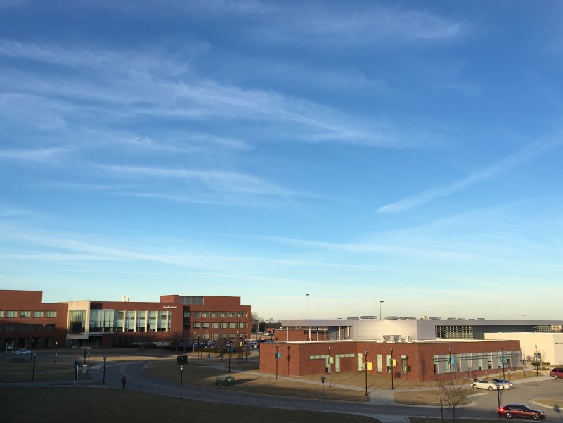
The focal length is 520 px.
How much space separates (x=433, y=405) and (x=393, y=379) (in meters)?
20.6

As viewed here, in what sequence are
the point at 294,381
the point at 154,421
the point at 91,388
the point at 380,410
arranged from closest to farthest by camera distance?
the point at 154,421
the point at 380,410
the point at 91,388
the point at 294,381

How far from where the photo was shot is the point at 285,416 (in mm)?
46222

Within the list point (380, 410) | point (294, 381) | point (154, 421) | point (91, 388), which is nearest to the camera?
point (154, 421)

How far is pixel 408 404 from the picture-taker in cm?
5617

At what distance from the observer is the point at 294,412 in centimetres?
4844

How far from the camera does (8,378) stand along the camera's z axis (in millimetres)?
67451

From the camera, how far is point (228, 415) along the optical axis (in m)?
46.1

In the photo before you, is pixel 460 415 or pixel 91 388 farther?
pixel 91 388

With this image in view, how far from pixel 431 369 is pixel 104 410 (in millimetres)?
47958

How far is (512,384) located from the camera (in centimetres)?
7005

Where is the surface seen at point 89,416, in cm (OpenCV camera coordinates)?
(-1582, 1699, 4338)

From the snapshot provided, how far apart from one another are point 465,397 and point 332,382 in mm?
24735

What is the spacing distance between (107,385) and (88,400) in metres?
16.1

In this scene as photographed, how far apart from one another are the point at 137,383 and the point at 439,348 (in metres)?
43.4

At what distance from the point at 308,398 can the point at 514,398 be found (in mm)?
24911

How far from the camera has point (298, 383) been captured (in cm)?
7089

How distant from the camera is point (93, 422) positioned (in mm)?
41170

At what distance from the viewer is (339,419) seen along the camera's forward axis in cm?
4449

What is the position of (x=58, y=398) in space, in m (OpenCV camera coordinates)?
(-21.70, 18.35, 51.47)

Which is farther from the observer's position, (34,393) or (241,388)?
(241,388)

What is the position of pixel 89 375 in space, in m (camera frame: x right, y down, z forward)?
(-27.81, 23.94, 76.49)

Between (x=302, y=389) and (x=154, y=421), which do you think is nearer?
(x=154, y=421)
